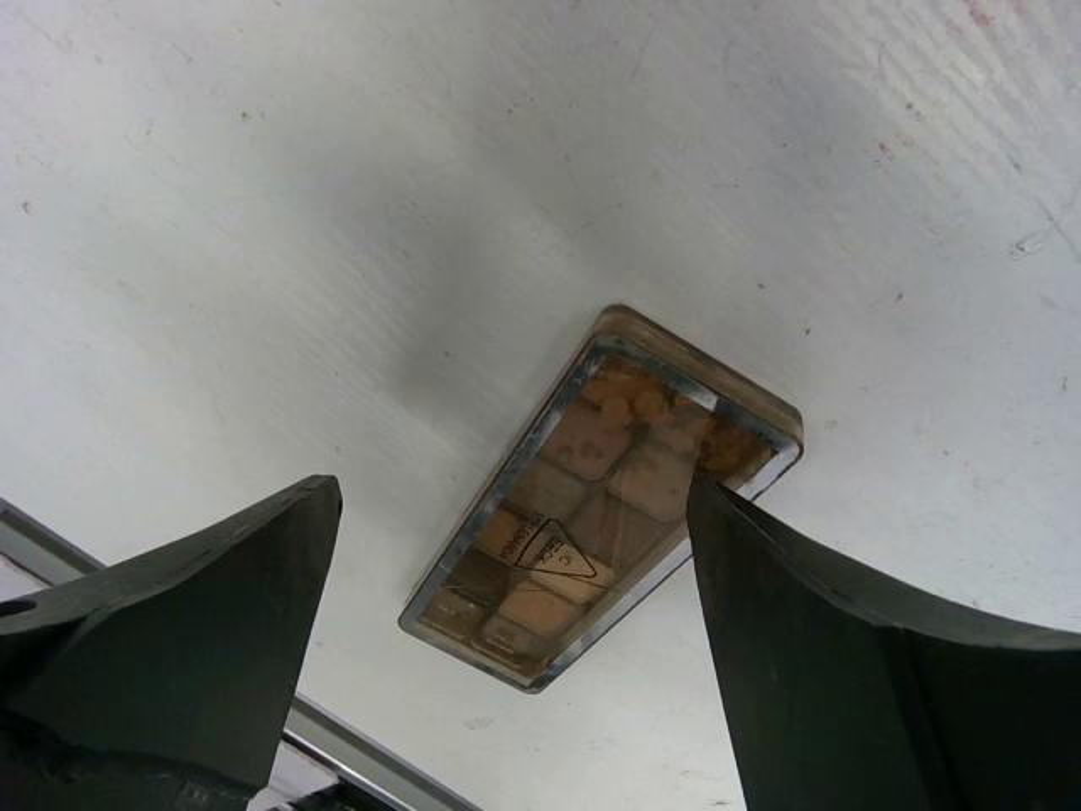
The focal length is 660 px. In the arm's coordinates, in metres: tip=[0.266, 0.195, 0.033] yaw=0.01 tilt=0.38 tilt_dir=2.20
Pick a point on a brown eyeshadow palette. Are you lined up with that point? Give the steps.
Brown eyeshadow palette: at (571, 533)
Where the gripper would land: (530, 447)
Offset right in the picture ≈ 0.011 m
Offset up in the picture ≈ -0.027 m
Picture right, in the arm's axes = (cos(yaw), sin(yaw)) = (cos(0.01), sin(0.01)) = (1.000, 0.010)
Picture up, in the arm's axes = (-sin(yaw), cos(yaw)) = (-0.010, 1.000)
Move = offset right × picture right + offset up × picture up = 0.011 × (1.000, 0.010) + (-0.027) × (-0.010, 1.000) = (0.011, -0.027) m
New position = tip + move = (0.266, 0.195) + (0.011, -0.027) = (0.277, 0.168) m
Distance to move = √(0.011² + (-0.027)²) = 0.029 m
Lined up (within 0.02 m)? 0.029 ≥ 0.02, so no
